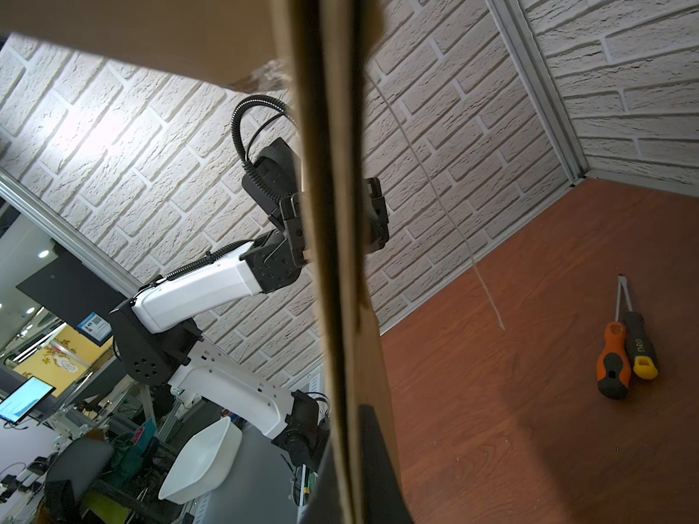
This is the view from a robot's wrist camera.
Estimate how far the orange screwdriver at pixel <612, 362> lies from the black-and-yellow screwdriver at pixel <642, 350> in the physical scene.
Around 3.3cm
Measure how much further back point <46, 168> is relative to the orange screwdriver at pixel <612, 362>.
Around 30.9cm
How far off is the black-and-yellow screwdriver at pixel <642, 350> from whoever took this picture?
Around 33.3cm
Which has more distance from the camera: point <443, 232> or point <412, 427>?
Point <443, 232>
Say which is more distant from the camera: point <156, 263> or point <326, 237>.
Point <156, 263>
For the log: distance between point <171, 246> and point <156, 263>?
Around 5.9cm
